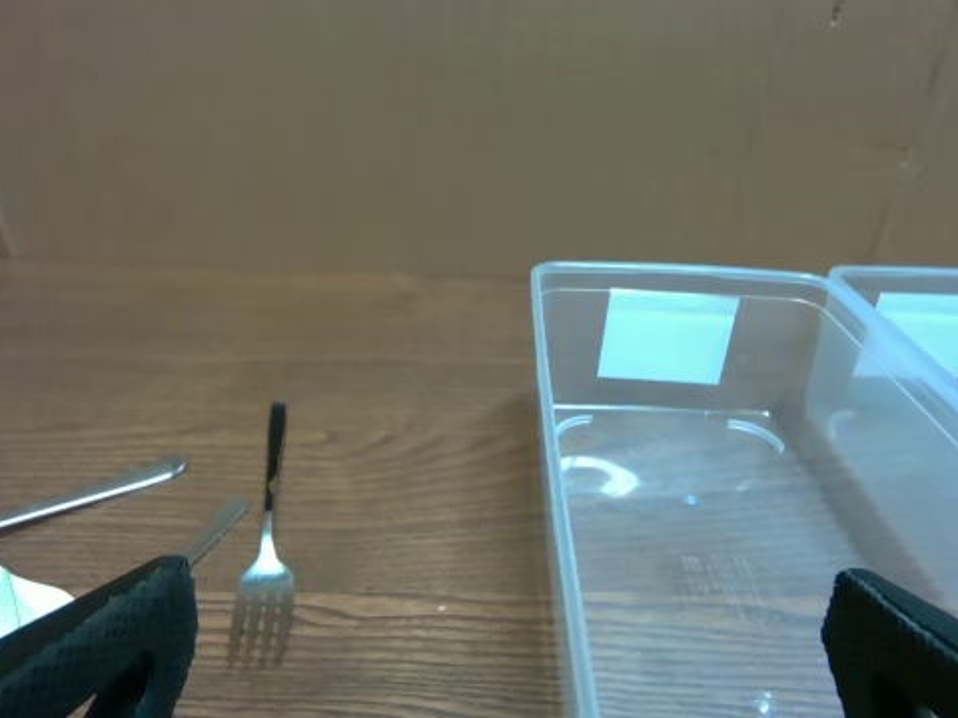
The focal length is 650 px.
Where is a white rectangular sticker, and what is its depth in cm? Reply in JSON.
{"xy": [669, 334], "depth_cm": 40.9}
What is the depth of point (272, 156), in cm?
55.4
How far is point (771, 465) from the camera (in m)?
0.392
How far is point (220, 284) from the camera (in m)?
0.572
